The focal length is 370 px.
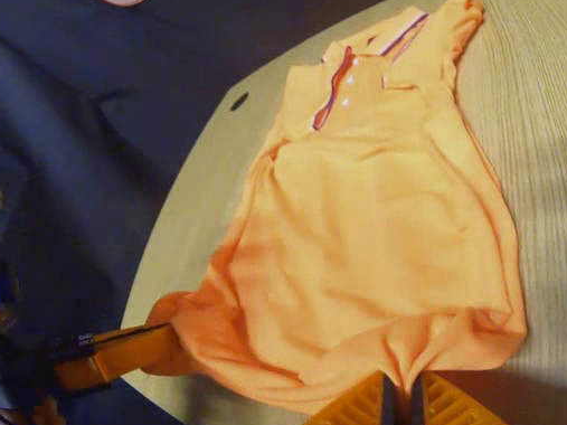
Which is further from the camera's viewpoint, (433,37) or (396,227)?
(433,37)

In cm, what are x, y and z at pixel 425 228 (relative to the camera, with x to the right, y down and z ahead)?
(8.1, 1.0, 19.4)

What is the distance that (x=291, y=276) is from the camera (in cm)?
25.3

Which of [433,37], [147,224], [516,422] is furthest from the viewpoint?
[147,224]

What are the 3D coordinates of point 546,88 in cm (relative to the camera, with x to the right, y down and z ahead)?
(16.6, -9.9, 18.0)

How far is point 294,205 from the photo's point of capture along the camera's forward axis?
0.985ft

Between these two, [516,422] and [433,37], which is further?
[433,37]

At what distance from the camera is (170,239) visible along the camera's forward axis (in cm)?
55.8

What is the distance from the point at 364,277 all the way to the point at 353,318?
0.029 metres

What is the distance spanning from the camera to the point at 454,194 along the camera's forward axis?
0.187m

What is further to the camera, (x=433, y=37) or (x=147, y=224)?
(x=147, y=224)

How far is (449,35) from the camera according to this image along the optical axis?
0.274 m

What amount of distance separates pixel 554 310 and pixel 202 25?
0.835 metres

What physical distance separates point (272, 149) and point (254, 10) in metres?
0.448

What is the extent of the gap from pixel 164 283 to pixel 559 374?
475mm

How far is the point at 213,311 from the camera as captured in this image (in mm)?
263

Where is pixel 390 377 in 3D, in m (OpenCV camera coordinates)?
(0.040, 0.077, 0.128)

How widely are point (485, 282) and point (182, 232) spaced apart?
448mm

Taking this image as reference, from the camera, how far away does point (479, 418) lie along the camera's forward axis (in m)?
0.084

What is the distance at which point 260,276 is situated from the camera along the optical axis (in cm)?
28.1

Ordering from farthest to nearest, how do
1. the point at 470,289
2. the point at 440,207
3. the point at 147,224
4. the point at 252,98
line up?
the point at 147,224, the point at 252,98, the point at 440,207, the point at 470,289

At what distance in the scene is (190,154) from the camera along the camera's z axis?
2.463 ft

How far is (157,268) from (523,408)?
1.743ft
